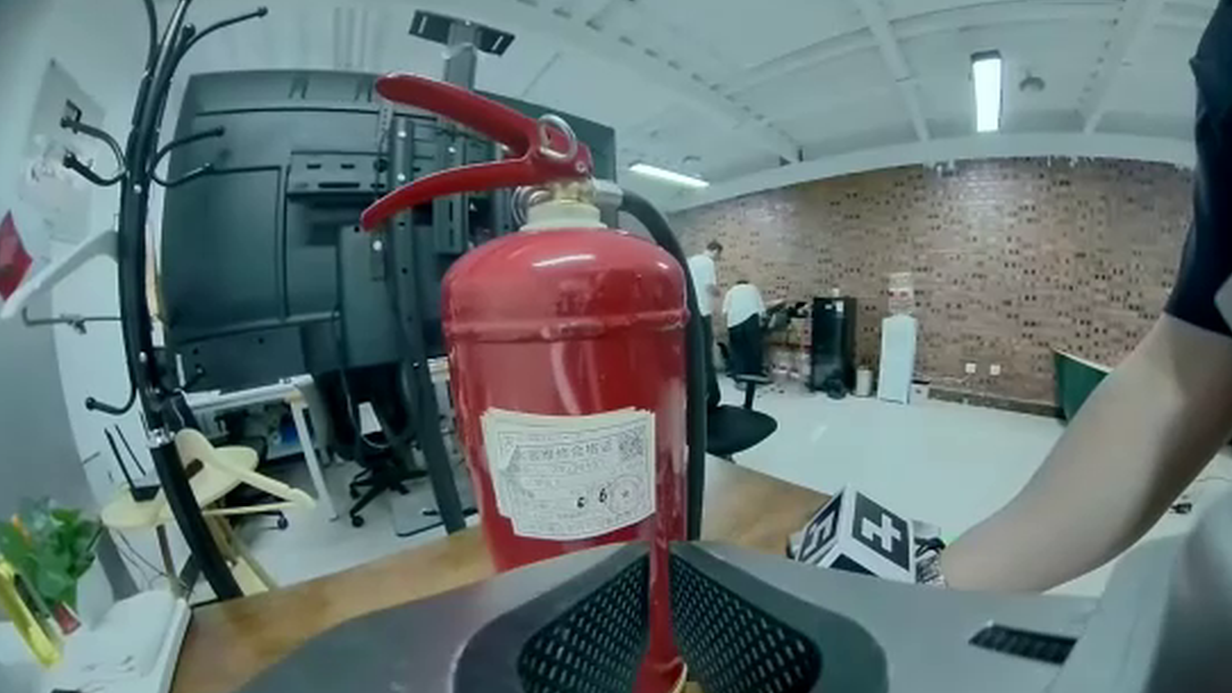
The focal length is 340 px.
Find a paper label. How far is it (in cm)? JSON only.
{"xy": [567, 476], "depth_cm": 13.3}
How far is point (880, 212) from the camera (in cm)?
313.6
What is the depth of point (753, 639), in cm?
6.5
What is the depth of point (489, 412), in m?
0.13
